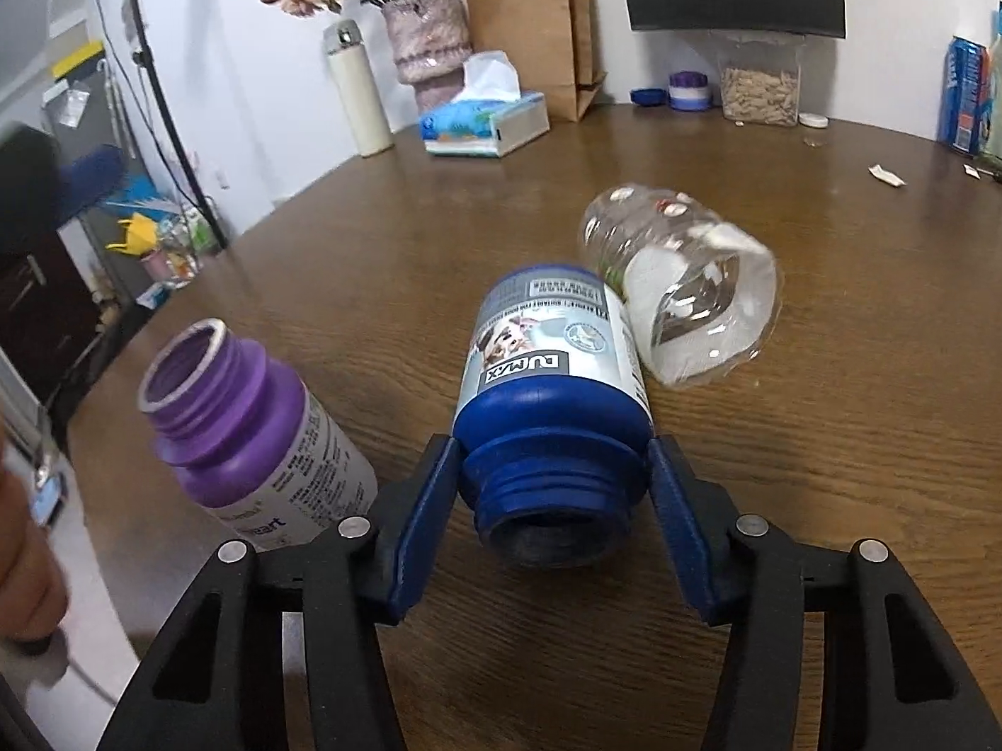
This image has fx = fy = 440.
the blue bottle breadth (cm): 6
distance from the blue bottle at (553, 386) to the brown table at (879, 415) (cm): 15
